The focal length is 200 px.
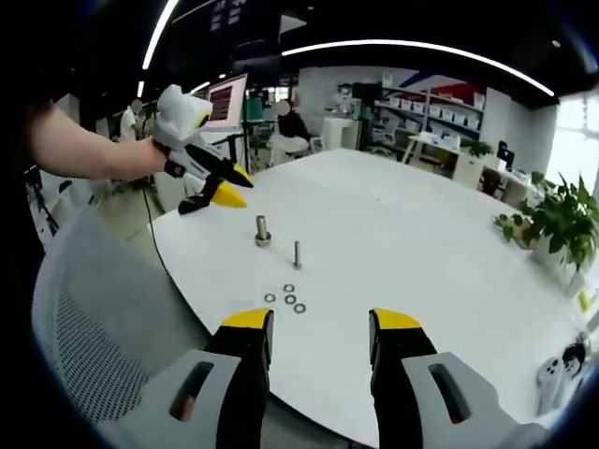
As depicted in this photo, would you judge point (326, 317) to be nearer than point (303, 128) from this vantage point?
Yes

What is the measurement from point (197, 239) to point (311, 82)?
6063mm

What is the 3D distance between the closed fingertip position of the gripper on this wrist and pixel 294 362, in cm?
16.1

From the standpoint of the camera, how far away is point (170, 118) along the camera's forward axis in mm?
171

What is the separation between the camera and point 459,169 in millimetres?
2083

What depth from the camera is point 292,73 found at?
15.568 ft

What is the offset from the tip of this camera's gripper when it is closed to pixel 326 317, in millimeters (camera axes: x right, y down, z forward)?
(7, 89, 151)

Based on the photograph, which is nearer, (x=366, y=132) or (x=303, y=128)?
(x=303, y=128)

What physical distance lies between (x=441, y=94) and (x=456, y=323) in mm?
5322

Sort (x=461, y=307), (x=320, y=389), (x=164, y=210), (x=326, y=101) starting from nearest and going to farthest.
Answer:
(x=320, y=389) → (x=461, y=307) → (x=164, y=210) → (x=326, y=101)

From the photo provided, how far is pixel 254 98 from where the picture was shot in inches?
67.70

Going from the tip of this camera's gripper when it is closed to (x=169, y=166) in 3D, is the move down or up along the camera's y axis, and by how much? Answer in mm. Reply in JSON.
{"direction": "up", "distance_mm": 130}

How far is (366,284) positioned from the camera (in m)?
0.333

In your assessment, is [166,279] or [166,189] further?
[166,189]

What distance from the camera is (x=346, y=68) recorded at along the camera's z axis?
4203 millimetres

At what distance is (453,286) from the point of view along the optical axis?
1.035 ft

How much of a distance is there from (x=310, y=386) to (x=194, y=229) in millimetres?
449

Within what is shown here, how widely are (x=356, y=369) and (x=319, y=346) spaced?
0.061 m

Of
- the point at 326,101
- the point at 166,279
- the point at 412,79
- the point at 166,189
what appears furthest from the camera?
the point at 326,101

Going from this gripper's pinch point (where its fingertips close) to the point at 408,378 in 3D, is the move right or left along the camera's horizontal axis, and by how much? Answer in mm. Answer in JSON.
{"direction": "right", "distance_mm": 20}

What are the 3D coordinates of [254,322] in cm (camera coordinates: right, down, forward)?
(-3.0, 5.0, 8.7)

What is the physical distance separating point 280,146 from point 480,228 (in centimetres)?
233.9

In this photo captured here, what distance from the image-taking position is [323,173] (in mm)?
801

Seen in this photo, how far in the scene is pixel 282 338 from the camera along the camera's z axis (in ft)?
0.807

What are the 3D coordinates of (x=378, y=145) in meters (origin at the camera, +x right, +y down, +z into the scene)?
(1.494, -1.809, 4.185)

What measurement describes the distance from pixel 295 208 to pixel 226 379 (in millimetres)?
518

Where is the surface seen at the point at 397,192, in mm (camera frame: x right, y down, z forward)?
(307, -115, 681)
